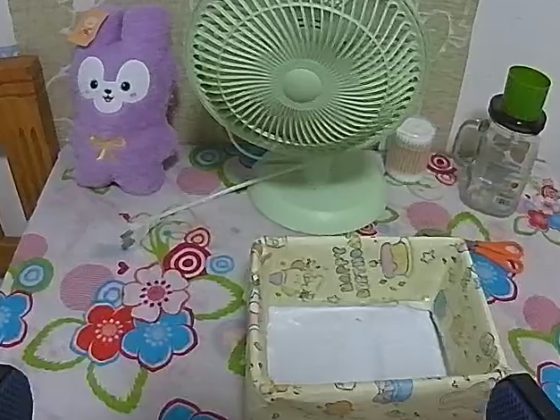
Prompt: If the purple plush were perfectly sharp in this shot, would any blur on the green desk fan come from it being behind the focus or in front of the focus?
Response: In front of the focus

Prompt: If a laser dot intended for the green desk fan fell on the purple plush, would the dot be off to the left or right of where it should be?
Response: Left

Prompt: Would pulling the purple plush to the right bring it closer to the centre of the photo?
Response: Yes

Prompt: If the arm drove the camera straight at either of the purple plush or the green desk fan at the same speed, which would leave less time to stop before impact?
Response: The green desk fan

